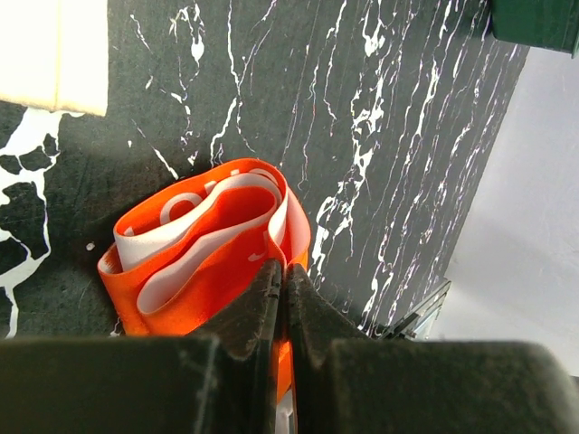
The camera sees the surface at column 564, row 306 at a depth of 68.0 centimetres.
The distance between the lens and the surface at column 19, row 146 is 11.0 centimetres.
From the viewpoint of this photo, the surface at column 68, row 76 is 10.6 centimetres away.
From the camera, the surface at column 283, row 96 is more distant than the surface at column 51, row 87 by 8.8 centimetres.
